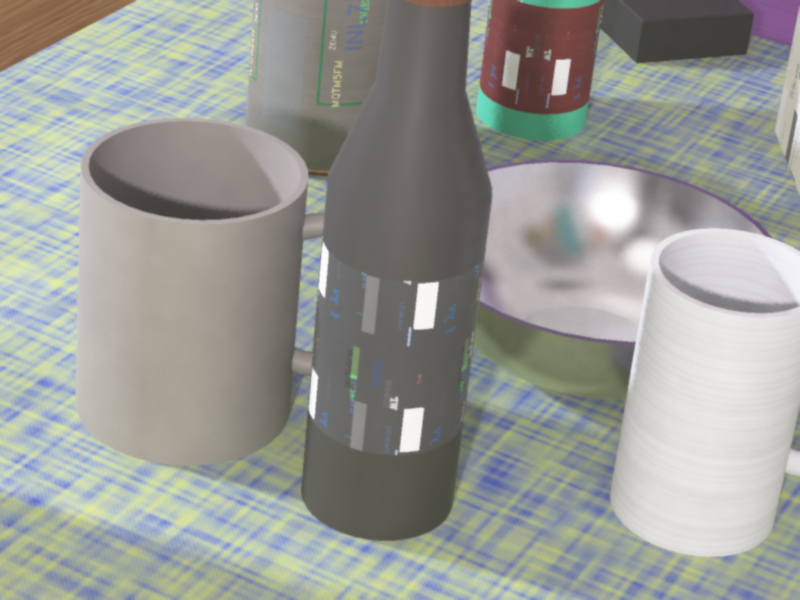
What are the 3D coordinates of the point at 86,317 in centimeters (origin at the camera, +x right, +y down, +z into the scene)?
(-12.2, 0.7, 86.6)

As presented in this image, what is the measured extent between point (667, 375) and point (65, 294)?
292mm

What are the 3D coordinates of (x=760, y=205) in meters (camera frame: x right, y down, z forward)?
(0.181, -0.047, 1.112)

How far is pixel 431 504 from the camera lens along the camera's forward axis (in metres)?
0.84

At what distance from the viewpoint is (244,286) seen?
84.0 centimetres

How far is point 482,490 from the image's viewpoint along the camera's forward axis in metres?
0.88

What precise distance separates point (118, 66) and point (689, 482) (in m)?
0.47

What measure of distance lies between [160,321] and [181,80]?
0.36 meters

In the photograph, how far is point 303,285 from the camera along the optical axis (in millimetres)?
1003

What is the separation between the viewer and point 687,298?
0.81 meters

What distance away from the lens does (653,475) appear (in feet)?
2.78

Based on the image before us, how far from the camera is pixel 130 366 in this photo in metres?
0.86

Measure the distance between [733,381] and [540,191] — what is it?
223 millimetres

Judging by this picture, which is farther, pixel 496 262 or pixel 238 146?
pixel 496 262

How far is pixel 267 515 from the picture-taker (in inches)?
33.53

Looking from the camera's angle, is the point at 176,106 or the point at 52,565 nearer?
the point at 52,565

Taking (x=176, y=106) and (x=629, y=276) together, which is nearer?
(x=629, y=276)
